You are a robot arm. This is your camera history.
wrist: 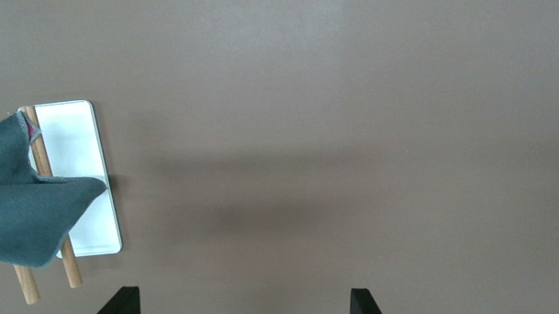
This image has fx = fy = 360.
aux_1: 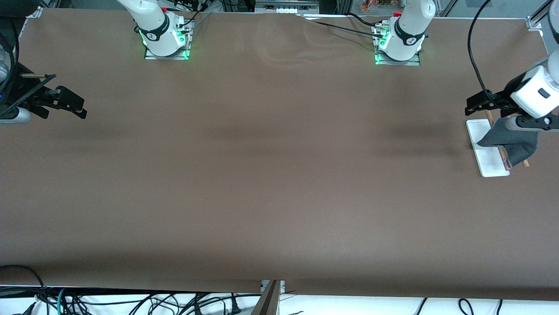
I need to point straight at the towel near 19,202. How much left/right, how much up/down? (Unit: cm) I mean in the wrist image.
left by 25.0, up by 0.0
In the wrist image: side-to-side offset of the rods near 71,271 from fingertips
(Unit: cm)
left by 25.2
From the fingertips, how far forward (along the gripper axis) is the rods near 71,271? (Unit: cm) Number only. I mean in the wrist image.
29.0
